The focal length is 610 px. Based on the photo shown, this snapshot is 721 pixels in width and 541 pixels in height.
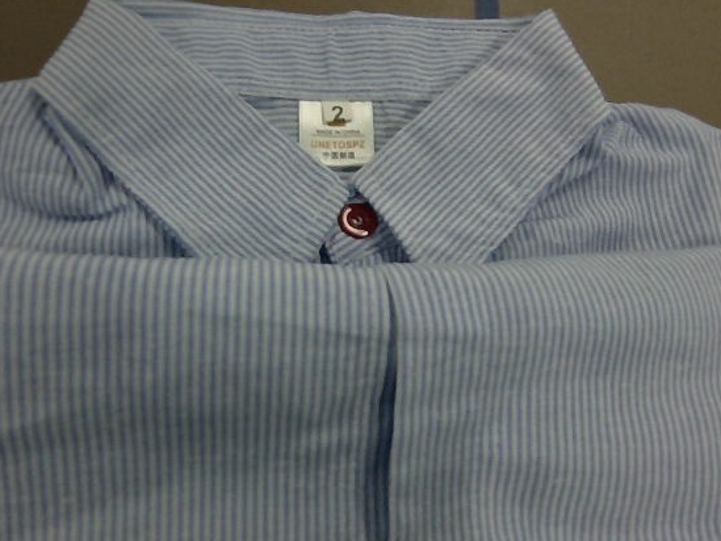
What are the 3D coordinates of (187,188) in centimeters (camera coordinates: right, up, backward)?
(-5.4, 2.5, -18.9)

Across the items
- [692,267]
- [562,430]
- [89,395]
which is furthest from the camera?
[692,267]

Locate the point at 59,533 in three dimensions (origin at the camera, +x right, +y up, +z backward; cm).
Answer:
(-7.1, -6.2, -14.2)

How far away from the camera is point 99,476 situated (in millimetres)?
143

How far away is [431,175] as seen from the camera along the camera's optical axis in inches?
7.94

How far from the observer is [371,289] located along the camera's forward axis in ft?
0.49

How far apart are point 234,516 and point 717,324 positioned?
0.475 feet

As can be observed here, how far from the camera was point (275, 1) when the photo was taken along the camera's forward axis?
0.22m

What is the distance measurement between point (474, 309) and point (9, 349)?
108 mm

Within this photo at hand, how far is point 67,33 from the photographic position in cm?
20.4

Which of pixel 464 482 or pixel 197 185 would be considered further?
pixel 197 185

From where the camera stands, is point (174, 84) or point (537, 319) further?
point (174, 84)

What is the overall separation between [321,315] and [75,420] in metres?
0.06

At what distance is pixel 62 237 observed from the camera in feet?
0.59

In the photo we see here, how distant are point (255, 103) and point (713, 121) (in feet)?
0.59

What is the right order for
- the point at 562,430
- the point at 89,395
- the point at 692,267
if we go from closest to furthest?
the point at 89,395
the point at 562,430
the point at 692,267

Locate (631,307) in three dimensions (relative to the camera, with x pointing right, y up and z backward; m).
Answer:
(0.074, -0.010, -0.166)

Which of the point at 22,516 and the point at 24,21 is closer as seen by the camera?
the point at 22,516

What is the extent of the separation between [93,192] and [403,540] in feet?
0.44

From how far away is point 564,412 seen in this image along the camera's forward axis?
16.1 cm

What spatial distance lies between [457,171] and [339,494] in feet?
0.36

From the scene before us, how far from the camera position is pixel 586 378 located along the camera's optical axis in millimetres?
164

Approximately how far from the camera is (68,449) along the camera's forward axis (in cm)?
14.1
